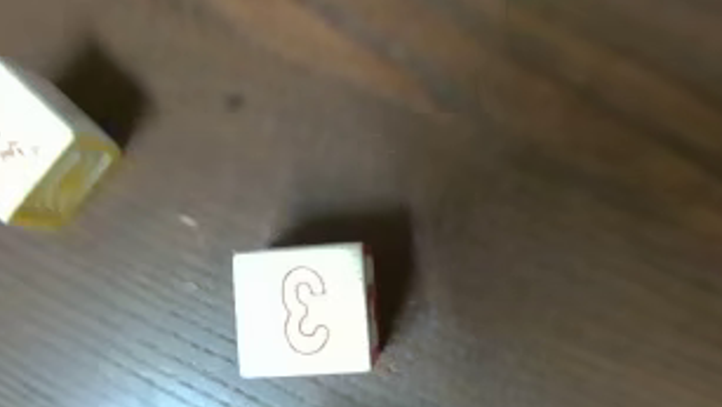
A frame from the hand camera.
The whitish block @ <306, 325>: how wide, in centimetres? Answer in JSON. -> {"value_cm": 3.1}
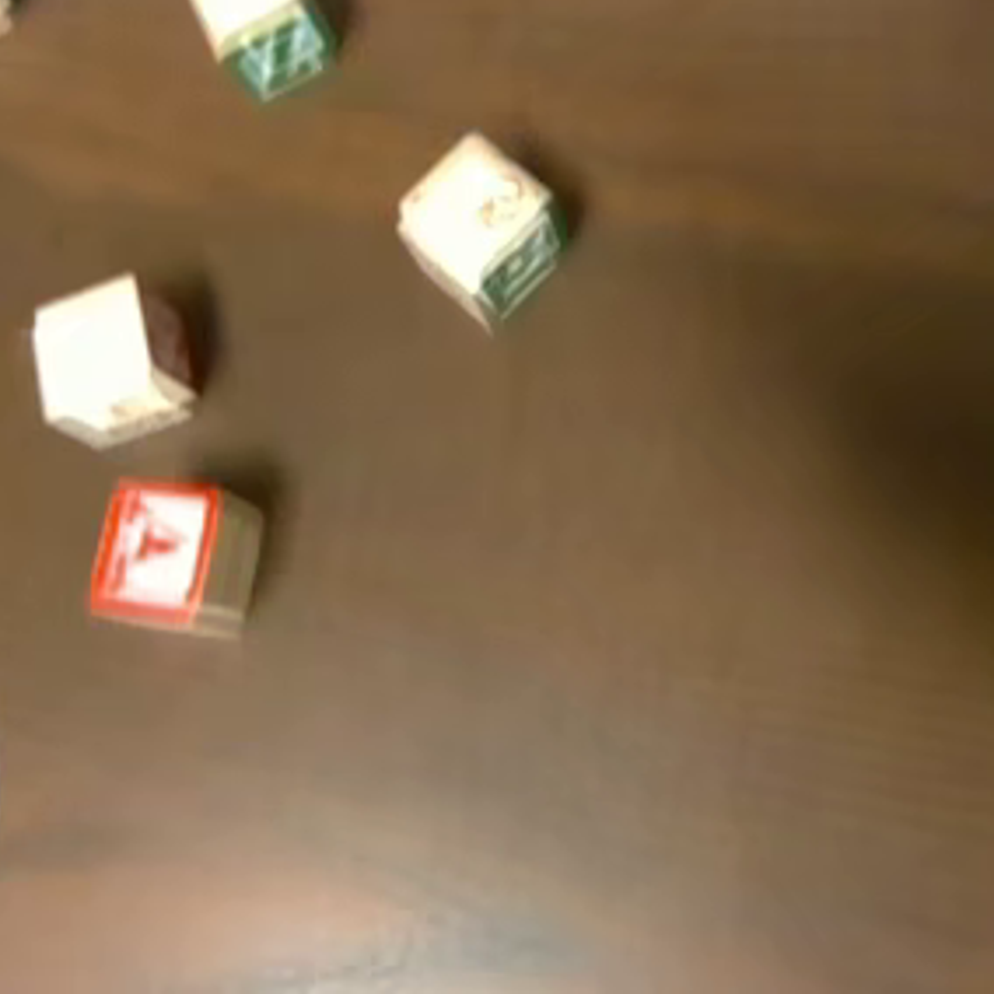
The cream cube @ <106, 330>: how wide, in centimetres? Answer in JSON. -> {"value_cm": 4.0}
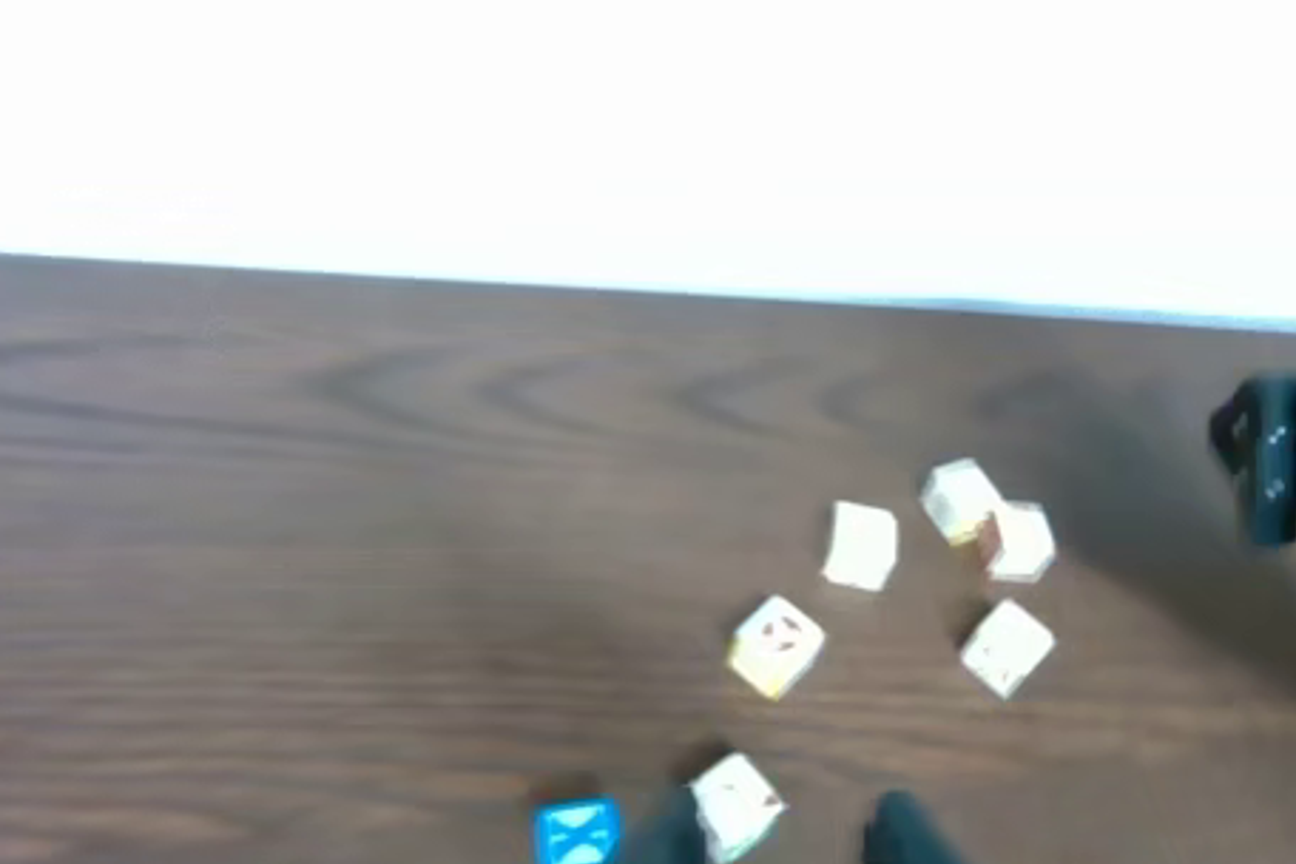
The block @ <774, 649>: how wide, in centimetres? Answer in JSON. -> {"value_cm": 4.1}
